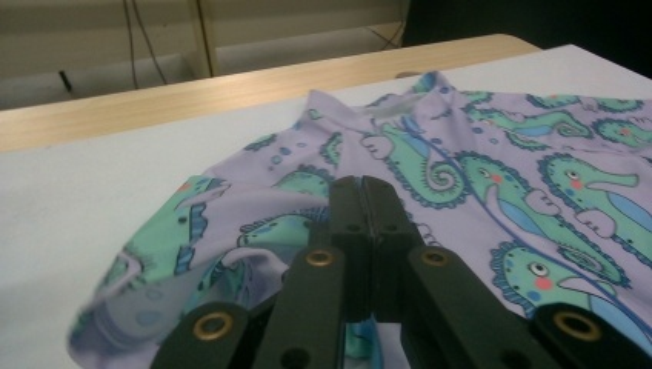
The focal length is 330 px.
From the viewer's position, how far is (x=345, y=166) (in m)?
0.23

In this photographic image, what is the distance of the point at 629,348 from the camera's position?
5.1cm

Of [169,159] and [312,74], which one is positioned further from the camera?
[312,74]

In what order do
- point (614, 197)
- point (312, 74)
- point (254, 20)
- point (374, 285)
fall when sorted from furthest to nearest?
point (254, 20) > point (312, 74) > point (614, 197) > point (374, 285)

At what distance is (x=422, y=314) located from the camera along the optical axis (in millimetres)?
66

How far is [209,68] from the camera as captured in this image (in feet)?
4.52

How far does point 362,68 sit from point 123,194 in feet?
0.98

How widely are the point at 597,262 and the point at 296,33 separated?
4.859 ft

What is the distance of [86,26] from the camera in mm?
1067

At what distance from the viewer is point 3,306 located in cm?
16.0

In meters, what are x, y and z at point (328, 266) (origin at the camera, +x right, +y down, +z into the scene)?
(0.000, 0.017, 0.069)

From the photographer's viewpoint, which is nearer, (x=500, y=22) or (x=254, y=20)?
(x=500, y=22)

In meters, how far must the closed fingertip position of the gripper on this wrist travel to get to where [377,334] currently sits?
0.06

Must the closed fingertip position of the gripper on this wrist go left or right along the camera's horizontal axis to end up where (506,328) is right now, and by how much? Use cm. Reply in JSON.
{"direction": "right", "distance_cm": 1.9}

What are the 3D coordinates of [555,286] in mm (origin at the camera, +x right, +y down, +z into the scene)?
(117, 52, 168)

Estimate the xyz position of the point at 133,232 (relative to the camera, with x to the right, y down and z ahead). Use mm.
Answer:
(-113, 28, 193)

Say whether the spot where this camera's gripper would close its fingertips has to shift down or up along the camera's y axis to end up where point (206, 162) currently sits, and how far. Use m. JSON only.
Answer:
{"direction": "up", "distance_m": 0.024}

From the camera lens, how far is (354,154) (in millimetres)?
236

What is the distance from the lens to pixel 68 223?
0.639ft

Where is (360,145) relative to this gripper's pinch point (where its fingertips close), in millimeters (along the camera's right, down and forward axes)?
(15, -36, 129)

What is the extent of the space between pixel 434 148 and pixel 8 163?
297 millimetres

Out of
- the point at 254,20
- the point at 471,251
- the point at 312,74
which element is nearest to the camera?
the point at 471,251

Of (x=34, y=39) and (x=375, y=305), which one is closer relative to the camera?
(x=375, y=305)

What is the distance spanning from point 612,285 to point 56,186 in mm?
329

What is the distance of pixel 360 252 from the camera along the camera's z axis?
80 millimetres

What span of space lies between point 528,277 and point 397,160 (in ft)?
0.35

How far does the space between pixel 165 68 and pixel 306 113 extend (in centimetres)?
160.1
